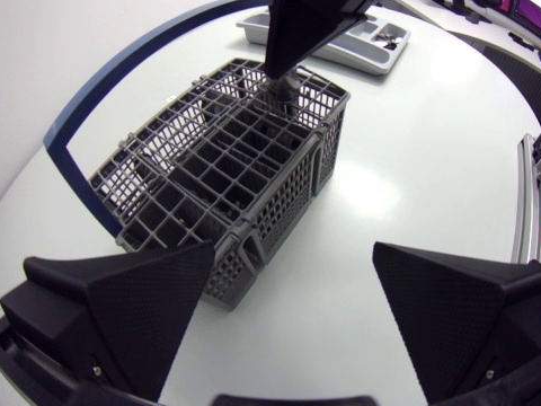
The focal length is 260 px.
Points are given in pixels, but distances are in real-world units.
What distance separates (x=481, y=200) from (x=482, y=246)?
2.89 inches

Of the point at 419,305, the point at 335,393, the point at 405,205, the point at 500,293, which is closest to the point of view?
the point at 500,293

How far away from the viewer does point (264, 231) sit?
0.21m

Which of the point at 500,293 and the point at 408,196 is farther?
the point at 408,196

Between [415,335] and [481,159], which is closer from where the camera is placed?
[415,335]

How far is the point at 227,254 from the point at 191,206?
4.1cm

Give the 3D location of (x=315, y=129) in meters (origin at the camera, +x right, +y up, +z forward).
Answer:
(0.035, 0.058, 0.193)

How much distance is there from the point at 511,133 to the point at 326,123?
45.8cm

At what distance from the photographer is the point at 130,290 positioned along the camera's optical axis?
0.06 metres

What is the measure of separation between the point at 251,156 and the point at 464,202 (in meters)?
0.29

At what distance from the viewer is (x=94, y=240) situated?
293 mm

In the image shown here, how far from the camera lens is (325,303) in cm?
23.6

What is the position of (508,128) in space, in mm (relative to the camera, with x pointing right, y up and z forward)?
(484, 144, 333)

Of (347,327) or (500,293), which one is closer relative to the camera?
(500,293)

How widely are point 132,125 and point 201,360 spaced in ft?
1.29

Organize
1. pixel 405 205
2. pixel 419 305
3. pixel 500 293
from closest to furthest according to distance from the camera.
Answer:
pixel 500 293 < pixel 419 305 < pixel 405 205

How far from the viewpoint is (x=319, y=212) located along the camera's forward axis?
0.943ft

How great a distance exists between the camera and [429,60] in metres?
0.46

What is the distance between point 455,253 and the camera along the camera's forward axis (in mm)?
241

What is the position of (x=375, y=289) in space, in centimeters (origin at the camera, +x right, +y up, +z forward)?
(10.6, -9.1, 23.7)

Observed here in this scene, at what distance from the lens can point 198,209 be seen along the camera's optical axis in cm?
16.8

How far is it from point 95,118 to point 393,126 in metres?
0.58

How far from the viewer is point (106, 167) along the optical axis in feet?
0.64
